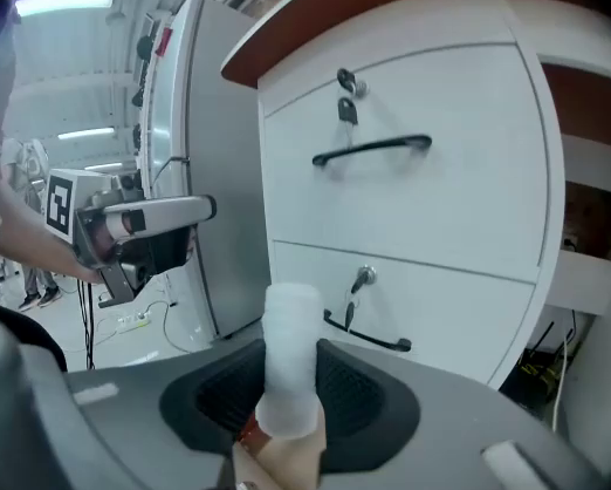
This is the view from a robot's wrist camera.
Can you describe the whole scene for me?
The view is from a gripper in a brightly lit indoor space, with a whitish cylindrical object between its dark pads. White drawers with keys in their locks stand ahead, beside a tall grey cabinet-like unit. On the left, someone's arm is next to another device carrying a black-and-white square marker, and cables lie on the pale floor.
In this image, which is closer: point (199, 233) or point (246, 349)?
point (246, 349)
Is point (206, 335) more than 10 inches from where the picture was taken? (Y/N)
Y
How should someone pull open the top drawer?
By its black handle, with the lock undone
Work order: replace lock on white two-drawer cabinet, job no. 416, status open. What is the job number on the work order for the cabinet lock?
The job number is 416.
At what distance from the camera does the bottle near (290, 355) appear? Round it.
4 inches
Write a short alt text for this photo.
A gripper's view of a pale cylindrical object in front of white drawers with black handles.
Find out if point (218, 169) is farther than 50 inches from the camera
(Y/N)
N
